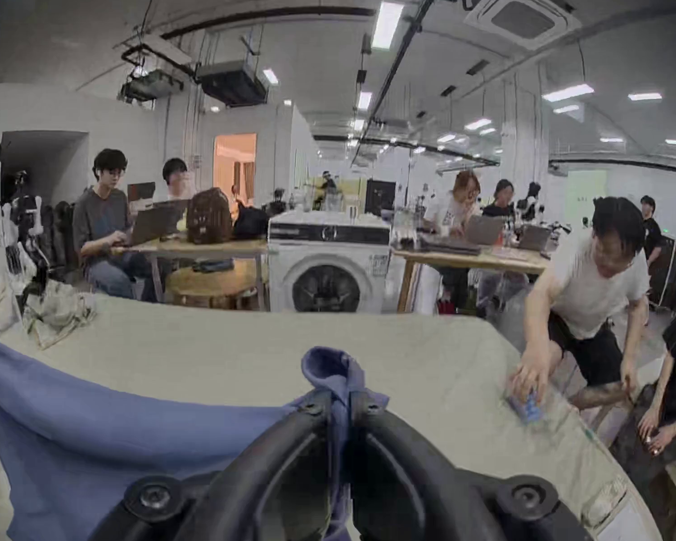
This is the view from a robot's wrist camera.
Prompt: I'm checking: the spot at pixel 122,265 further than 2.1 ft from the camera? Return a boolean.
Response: True

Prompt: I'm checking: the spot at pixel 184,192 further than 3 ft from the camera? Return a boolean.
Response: True

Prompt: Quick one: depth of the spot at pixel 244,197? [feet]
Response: 18.8 ft

